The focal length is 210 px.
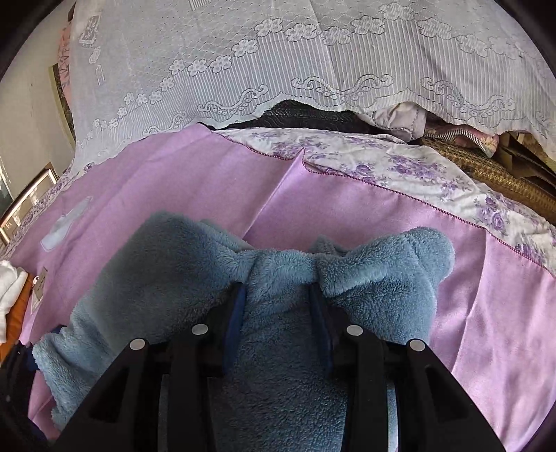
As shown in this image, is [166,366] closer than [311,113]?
Yes

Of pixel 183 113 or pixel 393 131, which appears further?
pixel 183 113

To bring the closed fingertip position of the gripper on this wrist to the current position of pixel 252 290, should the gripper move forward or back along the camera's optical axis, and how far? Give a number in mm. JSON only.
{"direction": "back", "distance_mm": 19}

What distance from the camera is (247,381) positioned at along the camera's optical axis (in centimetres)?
8.0

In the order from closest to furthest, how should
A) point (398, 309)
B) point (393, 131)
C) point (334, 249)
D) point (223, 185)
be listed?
point (398, 309), point (334, 249), point (223, 185), point (393, 131)

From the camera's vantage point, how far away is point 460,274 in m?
0.124

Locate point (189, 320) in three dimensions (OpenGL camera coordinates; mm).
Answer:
(-45, -41, -93)

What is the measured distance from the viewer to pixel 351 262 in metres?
0.111

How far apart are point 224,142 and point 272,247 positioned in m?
0.227

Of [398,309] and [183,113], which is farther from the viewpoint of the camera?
[183,113]

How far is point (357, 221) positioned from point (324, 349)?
12.6 centimetres

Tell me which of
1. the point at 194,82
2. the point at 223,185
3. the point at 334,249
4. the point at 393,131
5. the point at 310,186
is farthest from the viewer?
the point at 194,82

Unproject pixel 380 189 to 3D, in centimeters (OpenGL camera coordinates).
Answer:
(9.8, 4.6, -19.0)

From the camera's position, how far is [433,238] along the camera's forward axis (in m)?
0.111

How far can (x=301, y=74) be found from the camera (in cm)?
29.2

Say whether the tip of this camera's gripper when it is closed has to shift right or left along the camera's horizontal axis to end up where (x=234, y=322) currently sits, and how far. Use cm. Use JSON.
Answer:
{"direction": "left", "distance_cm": 2.1}

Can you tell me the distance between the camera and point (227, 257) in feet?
0.389

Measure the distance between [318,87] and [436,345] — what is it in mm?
388

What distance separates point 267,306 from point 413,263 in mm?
86

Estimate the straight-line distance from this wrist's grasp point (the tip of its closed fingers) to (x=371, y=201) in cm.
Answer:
12.2

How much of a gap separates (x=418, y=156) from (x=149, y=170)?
15.02 inches

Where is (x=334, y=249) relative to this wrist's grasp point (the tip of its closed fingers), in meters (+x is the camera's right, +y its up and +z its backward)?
(0.038, 0.027, -0.022)

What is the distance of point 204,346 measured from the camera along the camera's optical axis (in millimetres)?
69

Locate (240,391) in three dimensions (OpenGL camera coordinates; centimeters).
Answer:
(-1.8, -6.9, -7.5)

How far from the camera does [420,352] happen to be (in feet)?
0.200

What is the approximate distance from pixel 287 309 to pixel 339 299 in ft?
0.090

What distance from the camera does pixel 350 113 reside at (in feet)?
1.052
